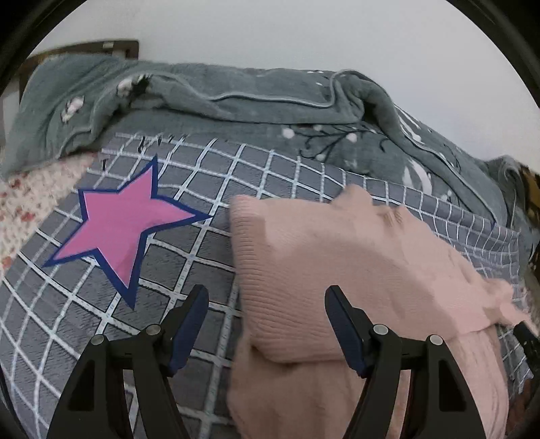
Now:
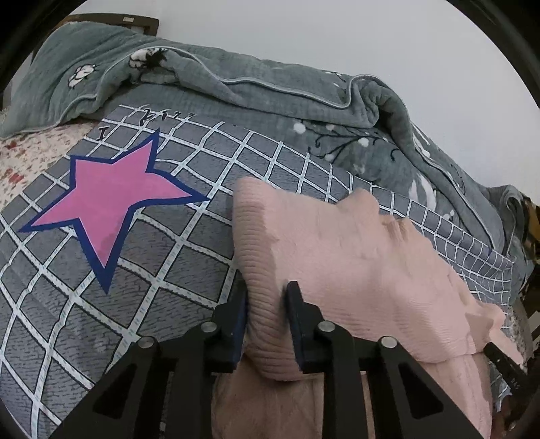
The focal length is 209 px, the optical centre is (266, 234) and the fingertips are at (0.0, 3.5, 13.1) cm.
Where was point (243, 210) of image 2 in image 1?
[237, 225]
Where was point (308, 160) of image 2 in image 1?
[299, 164]
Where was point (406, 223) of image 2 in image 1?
[402, 210]
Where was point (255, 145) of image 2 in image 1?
[247, 157]
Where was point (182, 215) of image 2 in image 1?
[189, 235]
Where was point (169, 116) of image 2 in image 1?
[164, 141]
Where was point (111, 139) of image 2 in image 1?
[113, 169]
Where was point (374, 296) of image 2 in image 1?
[374, 285]
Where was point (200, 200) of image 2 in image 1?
[203, 218]
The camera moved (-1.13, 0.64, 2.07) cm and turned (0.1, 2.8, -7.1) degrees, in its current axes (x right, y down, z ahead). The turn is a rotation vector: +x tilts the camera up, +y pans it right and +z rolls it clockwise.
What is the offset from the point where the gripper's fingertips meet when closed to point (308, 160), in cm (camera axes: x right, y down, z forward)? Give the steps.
In image 1: (299, 164)
Lens distortion: small
With the camera's turn undone = (299, 164) rotated by (-0.1, -2.8, 7.1) degrees = (297, 169)
Shift in x = 297 - 308 = -11 px
Pixels from centre = 297 - 266 = 31 px
Depth = (focal length · move right - pixels from centre · move ahead) / shift = (209 · (-1.13) - 31 · 2.07) / (-11) = (-236.17 - 64.17) / (-11) = -300.34 / (-11) = 27.3 cm
Right of the camera ≈ 5.8 cm
Down from the camera ≈ -10.3 cm
Offset = (right, down, depth) - fingertips = (5.8, -10.3, 27.3) - (0.0, 3.5, 13.1) = (5.8, -13.8, 14.2) cm
Between the fingers? no
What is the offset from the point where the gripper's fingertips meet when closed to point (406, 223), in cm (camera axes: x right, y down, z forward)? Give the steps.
In image 1: (402, 210)
Lens distortion: too large to triangulate
Depth by eye ≈ 26.9 cm
Right of the camera ≈ 21.7 cm
Down from the camera ≈ -1.8 cm
Offset = (right, down, depth) - fingertips = (21.7, -1.8, 26.9) - (0.0, 3.5, 13.1) = (21.7, -5.3, 13.8) cm
Between the fingers? no
